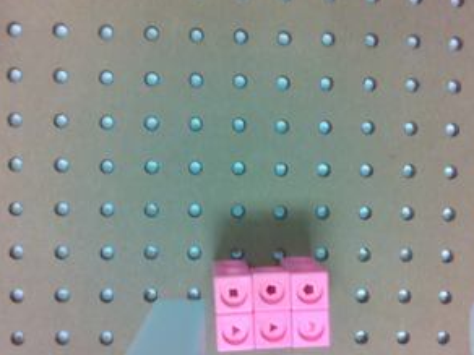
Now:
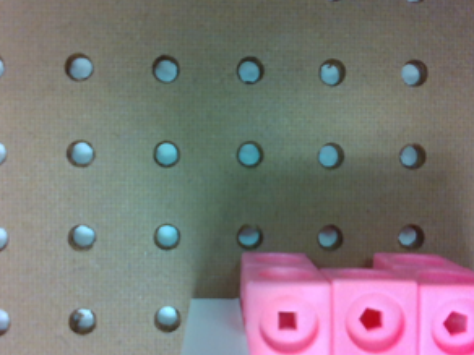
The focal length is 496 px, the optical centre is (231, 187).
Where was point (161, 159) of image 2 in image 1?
[192, 212]
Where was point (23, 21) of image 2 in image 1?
[123, 144]
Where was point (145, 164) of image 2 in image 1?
[183, 215]
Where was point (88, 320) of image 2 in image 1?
[153, 294]
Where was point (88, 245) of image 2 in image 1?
[153, 256]
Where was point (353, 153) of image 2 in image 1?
[291, 210]
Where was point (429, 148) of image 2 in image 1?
[331, 208]
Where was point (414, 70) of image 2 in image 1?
[325, 167]
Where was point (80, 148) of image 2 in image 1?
[150, 206]
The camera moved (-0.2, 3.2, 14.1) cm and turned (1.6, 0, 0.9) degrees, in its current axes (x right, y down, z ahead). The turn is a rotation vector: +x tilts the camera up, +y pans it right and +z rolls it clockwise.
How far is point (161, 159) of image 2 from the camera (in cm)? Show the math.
Match in image 1: (192, 212)
Lens distortion: small
With the camera's turn undone = (192, 212) rotated by (-1.6, 0, -0.9) degrees = (192, 227)
Parallax in y = 227 − 159 = 68 px
Pixels from centre = 227 − 187 = 40 px
Depth = (focal length × move down − pixels from centre × move ahead) / parallax = (496 × 3.2 − 40 × 14.1) / 68 = (1587.2 − 564) / 68 = 1023.2 / 68 = 15.0 cm
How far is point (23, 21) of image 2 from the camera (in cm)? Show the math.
Match in image 1: (123, 144)
Lens distortion: small
With the camera's turn undone = (123, 144) rotated by (-1.6, 0, -0.9) degrees = (123, 160)
Parallax in y = 160 − 21 = 139 px
Pixels from centre = 160 − 187 = -27 px
Depth = (focal length × move down − pixels from centre × move ahead) / parallax = (496 × 3.2 − (-27) × 14.1) / 139 = (1587.2 − (-380.7)) / 139 = 1967.9 / 139 = 14.2 cm
